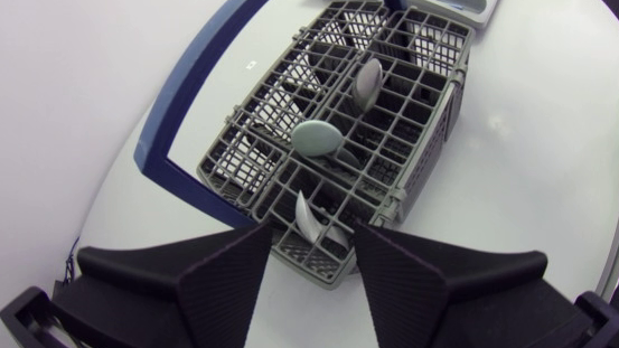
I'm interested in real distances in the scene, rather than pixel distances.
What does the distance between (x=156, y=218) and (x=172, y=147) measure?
0.455ft

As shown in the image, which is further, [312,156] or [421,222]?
[421,222]

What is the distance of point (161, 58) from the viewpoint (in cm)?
51.7

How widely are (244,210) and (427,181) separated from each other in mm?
180

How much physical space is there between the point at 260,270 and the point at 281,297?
185mm

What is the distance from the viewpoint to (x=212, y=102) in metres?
0.429

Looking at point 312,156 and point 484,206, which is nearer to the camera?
point 312,156

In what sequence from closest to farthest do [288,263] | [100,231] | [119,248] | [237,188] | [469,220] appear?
[288,263] → [237,188] → [469,220] → [119,248] → [100,231]

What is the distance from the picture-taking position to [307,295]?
0.245m

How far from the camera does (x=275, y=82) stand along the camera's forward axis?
0.210 m

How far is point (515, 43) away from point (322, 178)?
1.180ft

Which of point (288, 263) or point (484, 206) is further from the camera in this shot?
point (484, 206)

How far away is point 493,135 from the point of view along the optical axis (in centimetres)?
22.4

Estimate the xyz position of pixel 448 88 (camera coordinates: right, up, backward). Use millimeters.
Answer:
(91, 54, -141)

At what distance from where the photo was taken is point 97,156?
0.499 metres

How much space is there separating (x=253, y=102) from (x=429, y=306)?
0.197 m

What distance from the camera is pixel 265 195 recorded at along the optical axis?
16.3cm

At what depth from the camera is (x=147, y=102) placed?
21.53 inches

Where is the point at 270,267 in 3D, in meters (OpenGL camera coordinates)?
(-0.044, -0.107, -0.272)

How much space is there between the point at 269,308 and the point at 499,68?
0.410 m

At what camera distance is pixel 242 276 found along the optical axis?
0.253ft

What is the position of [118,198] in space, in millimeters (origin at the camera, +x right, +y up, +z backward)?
(-443, -63, -465)

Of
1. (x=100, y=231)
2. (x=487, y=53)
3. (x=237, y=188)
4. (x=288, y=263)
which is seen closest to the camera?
(x=288, y=263)
